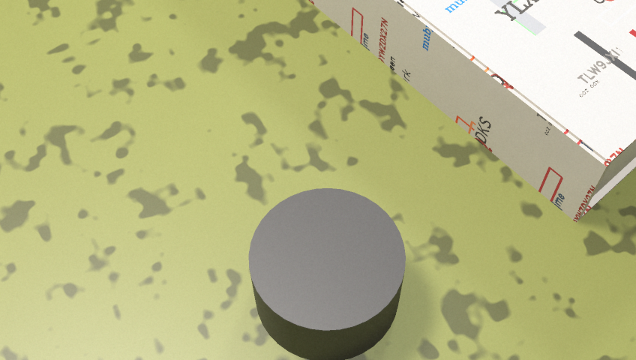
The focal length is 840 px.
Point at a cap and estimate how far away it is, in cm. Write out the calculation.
Position in the image: (327, 273)
Endpoints: (250, 274), (403, 274)
Span in pixels = 403 - 250 = 153 px
Real span ≈ 3.7 cm
Distance = focal length · real span / span in pixels = 840 · 3.7 / 153 = 20.3 cm
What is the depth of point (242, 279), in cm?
22.8
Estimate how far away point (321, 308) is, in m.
0.199
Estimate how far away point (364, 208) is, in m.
0.213
